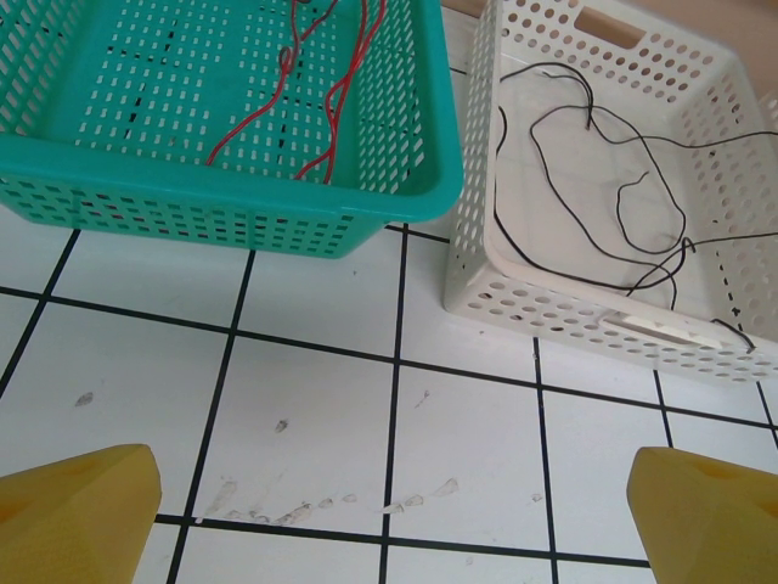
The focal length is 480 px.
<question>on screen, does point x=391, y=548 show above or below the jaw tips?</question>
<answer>below</answer>
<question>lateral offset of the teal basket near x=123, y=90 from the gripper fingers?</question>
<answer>18.5 cm to the left</answer>
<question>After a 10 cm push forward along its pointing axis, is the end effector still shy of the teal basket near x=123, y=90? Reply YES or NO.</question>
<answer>YES</answer>
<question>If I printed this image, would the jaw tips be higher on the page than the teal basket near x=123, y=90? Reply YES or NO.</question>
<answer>NO</answer>
